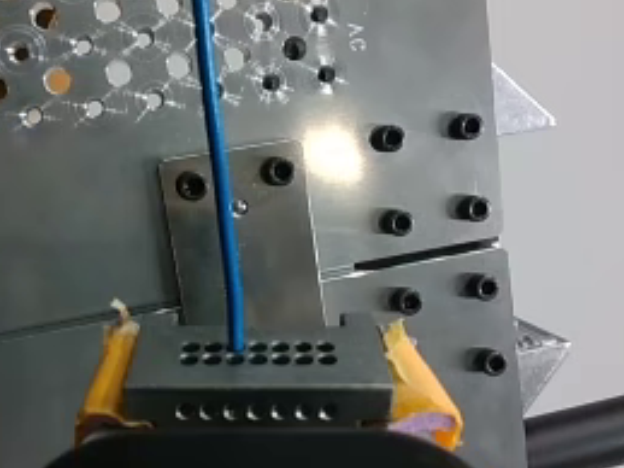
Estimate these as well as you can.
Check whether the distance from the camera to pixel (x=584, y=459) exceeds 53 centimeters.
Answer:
no
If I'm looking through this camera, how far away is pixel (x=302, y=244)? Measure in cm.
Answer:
Roughly 25.4 centimeters.
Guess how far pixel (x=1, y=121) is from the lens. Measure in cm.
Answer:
Its depth is about 22.6 centimeters.
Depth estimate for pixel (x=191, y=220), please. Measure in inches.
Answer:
Around 9.6 inches.
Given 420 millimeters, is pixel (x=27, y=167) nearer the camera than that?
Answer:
yes
